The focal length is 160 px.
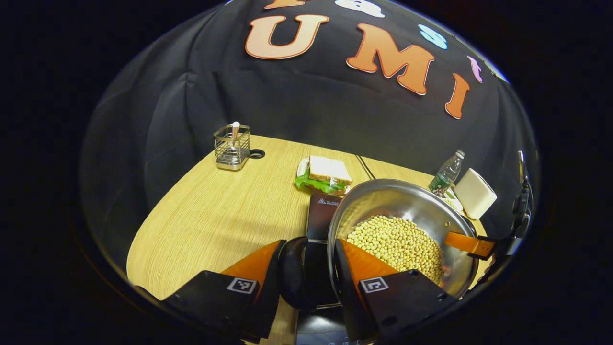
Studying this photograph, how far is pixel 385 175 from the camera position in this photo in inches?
18.25

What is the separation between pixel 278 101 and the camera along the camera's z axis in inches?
19.53

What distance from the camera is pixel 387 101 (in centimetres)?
45.7

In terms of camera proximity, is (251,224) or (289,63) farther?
(289,63)

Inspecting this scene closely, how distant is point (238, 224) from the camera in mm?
226

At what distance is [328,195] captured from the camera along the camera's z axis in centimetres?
26.4

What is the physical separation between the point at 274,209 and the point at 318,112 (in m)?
0.42

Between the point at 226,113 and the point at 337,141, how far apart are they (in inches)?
19.06

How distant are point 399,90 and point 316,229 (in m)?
0.60

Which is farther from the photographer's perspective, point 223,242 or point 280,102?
point 280,102

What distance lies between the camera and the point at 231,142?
0.30 metres

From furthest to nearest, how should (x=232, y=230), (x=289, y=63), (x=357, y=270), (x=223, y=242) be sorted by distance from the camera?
(x=289, y=63) > (x=232, y=230) > (x=223, y=242) > (x=357, y=270)

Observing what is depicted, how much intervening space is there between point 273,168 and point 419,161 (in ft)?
2.33

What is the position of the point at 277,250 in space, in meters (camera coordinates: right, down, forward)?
(-0.026, 0.075, 0.117)

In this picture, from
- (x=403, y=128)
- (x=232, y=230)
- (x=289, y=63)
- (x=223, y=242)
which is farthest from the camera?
(x=403, y=128)

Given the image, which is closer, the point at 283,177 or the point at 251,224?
the point at 251,224

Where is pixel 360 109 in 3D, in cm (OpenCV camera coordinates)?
(20.1, -27.1, 49.6)

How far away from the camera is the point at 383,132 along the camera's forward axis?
1.809ft

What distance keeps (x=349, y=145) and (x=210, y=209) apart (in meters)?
0.55

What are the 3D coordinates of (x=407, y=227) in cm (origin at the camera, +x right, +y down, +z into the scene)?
(16.3, 9.7, 19.4)

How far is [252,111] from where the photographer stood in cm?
52.3

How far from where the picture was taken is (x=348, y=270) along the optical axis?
79 mm

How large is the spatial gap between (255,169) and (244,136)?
9.7 centimetres
